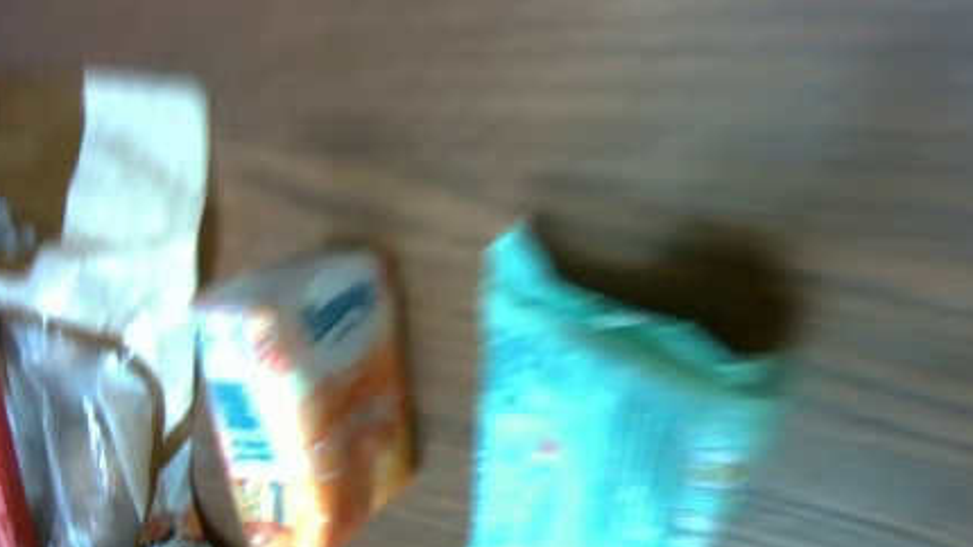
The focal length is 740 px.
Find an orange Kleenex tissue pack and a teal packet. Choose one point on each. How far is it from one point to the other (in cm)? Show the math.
Orange Kleenex tissue pack: pixel (304, 385), depth ≈ 17.5 cm
Teal packet: pixel (627, 410), depth ≈ 16.8 cm
Offset across the image ≈ 7.7 cm
Depth offset = 17.5 - 16.8 = 0.7 cm
Distance = √(offset across the image² + depth offset²) = √(7.7² + 0.7²) = 7.7 cm
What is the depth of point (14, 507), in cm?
24.9
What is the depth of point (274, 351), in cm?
16.8
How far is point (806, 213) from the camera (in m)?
0.17
